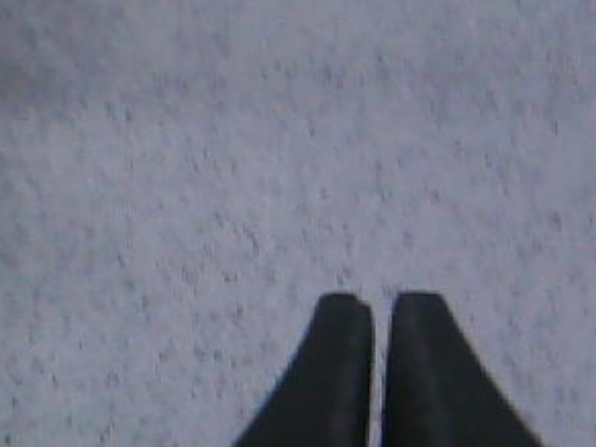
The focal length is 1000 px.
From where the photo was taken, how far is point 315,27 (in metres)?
0.497

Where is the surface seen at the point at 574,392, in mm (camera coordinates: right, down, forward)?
(98, 60, 363)

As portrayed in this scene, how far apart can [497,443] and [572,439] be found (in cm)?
28.5

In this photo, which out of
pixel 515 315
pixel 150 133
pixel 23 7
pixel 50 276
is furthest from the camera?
pixel 23 7

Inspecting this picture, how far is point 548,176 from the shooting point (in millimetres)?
426

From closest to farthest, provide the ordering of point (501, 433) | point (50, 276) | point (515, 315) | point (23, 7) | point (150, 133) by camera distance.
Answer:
point (501, 433) → point (515, 315) → point (50, 276) → point (150, 133) → point (23, 7)

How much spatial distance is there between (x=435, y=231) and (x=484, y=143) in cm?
5.5

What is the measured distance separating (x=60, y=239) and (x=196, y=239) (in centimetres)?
5.5

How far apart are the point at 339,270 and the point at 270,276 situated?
27 mm

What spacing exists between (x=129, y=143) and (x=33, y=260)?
0.224 ft

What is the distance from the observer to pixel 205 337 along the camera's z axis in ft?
1.277

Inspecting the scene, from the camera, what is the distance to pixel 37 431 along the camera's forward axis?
371 millimetres

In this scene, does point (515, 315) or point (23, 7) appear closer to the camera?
point (515, 315)

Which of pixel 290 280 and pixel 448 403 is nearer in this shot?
pixel 448 403

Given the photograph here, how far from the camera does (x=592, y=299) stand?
38.7cm

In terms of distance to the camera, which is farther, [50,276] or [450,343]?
[50,276]

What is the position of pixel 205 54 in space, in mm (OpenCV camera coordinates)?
(-46, -82, 489)

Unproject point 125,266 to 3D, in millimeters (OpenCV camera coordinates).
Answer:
(-68, 16, 412)

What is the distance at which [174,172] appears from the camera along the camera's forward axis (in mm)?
442

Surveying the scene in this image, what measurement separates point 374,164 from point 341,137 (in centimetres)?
2.1

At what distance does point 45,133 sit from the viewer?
1.514 ft

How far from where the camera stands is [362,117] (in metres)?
0.456

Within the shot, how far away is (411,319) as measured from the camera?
10.7 cm
